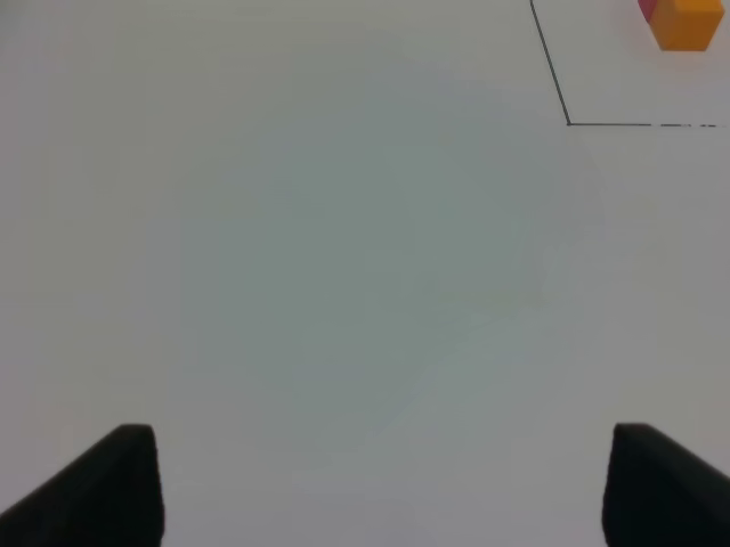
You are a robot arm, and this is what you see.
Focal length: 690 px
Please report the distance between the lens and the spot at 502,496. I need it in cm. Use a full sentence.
From the lens, the spot at 502,496 is about 33.0 centimeters away.
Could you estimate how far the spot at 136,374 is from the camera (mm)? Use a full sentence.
The camera sees the spot at 136,374 at a depth of 359 millimeters.
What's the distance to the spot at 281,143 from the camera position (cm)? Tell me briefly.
The depth of the spot at 281,143 is 46.8 centimeters.
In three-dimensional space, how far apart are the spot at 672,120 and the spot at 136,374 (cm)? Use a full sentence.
The actual distance between the spot at 672,120 and the spot at 136,374 is close to 39.7 centimeters.
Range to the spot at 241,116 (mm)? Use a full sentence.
The camera sees the spot at 241,116 at a depth of 481 millimeters.
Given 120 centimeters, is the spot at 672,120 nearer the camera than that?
yep
